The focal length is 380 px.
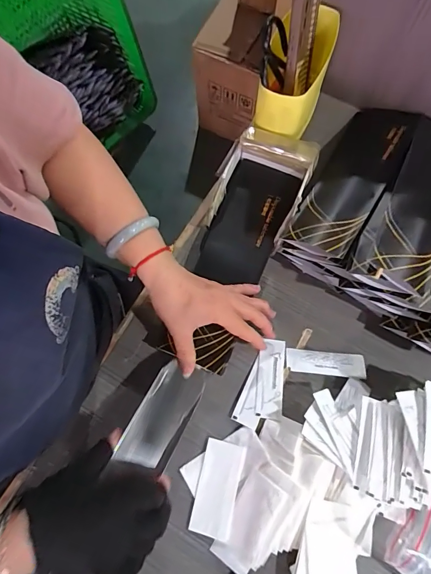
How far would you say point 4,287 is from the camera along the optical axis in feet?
0.850

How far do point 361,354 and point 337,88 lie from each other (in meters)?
0.390

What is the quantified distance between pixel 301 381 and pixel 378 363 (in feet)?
0.323

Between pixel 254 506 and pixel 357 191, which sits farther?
pixel 357 191

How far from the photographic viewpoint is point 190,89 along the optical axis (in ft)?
4.690

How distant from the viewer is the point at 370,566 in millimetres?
394

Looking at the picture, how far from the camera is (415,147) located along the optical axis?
525 millimetres

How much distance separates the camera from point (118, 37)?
44.66 inches

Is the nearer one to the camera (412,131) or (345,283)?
(345,283)

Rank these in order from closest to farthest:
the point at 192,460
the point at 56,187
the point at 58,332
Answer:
1. the point at 58,332
2. the point at 56,187
3. the point at 192,460

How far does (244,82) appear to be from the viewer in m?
1.061

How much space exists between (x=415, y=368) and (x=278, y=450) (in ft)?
0.638

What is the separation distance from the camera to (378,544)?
401mm

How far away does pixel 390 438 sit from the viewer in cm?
38.6

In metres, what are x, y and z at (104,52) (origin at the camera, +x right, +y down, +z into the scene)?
(-0.329, -0.698, 1.115)

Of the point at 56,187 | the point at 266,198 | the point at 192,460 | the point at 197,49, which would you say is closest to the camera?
the point at 56,187

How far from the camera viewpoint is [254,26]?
1.105m

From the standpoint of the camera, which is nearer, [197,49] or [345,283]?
[345,283]

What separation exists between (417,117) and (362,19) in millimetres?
148

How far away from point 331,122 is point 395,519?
0.520 meters

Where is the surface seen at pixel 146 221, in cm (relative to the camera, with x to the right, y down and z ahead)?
(-7.6, -7.2, 41.1)

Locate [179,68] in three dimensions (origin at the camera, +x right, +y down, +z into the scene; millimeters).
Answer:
(-135, -824, 1418)

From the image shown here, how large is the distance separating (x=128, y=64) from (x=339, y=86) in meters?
0.884
